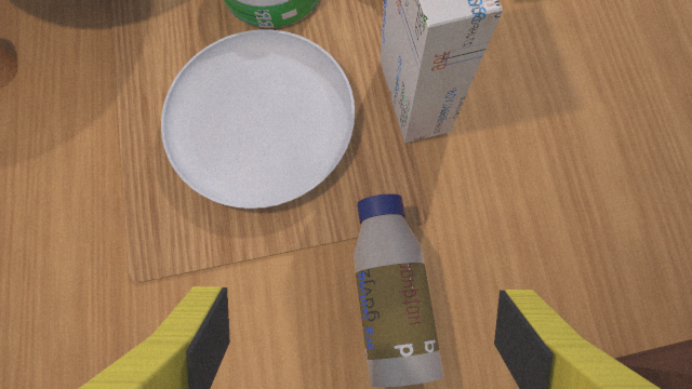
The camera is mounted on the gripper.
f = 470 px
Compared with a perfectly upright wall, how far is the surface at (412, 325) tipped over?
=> About 73°.
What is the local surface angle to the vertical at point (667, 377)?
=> About 0°.
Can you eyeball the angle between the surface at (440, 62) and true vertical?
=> About 0°.
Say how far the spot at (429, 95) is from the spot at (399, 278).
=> About 10.9 centimeters.
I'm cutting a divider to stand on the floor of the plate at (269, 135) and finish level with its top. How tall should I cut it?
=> About 1.2 centimeters.
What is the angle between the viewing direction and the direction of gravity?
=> About 16°.
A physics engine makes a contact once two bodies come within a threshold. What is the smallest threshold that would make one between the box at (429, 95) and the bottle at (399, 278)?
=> About 4.8 centimeters.
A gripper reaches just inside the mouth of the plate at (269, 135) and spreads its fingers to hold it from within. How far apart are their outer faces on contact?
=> About 13.7 centimeters.
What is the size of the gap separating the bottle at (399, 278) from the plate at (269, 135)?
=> About 3.0 centimeters.
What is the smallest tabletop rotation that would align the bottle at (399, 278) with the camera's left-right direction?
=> About 83°.
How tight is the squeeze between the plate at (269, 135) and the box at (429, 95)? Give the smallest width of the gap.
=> About 2.9 centimeters.
